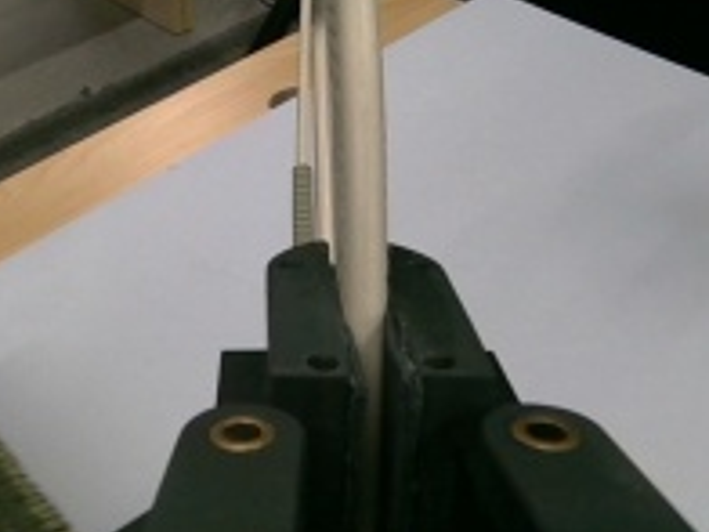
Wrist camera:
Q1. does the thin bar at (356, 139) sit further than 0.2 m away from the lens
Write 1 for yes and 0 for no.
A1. 0

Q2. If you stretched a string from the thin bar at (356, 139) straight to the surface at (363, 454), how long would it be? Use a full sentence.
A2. From the thin bar at (356, 139) to the surface at (363, 454) it is 0.033 m.

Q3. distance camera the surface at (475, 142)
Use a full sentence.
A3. From where the picture was taken, the surface at (475, 142) is about 0.599 m away.

